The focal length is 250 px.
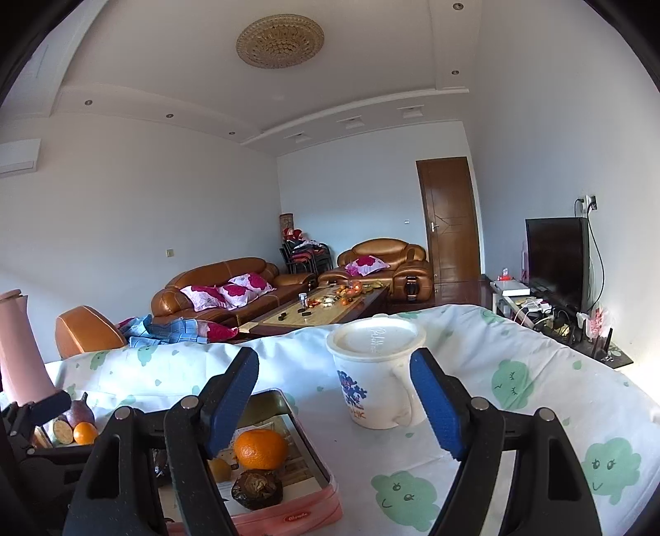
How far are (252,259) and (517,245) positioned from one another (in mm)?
3475

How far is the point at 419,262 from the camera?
11.283 feet

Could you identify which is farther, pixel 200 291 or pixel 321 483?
pixel 200 291

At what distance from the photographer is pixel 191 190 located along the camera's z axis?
2837mm

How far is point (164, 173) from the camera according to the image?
2416mm

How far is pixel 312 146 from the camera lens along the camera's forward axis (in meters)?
4.292

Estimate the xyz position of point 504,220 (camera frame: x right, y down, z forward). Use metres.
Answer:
(2.070, -0.769, 2.476)

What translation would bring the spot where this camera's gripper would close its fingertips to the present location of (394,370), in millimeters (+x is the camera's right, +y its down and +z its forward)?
(52, 36, 73)

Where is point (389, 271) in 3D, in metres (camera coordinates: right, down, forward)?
(0.767, -0.171, 3.372)

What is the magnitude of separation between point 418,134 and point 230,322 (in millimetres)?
4069

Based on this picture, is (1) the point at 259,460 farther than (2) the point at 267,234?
No

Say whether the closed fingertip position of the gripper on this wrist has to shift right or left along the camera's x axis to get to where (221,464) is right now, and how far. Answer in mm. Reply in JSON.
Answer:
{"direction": "left", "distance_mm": 103}

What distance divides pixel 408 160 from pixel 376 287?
2730 mm

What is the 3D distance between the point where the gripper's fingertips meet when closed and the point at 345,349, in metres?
0.107

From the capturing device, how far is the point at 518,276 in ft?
7.243

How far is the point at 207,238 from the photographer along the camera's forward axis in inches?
122.01

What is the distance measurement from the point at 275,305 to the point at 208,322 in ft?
4.159

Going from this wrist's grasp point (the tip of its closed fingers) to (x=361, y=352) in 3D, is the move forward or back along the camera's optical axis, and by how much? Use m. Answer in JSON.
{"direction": "forward", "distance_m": 0.094}

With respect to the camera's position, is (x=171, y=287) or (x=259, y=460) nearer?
(x=259, y=460)

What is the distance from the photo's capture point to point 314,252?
4.134 metres

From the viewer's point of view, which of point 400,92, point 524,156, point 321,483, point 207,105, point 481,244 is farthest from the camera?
point 481,244

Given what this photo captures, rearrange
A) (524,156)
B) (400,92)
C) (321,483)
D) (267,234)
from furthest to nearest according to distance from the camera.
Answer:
(267,234), (400,92), (524,156), (321,483)

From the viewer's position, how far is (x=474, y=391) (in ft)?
0.722

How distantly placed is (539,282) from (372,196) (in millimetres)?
3281

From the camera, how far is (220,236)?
10.911 feet

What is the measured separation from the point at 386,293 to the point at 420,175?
2.592 m

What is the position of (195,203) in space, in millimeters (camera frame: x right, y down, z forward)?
(-1832, -1085, 2913)
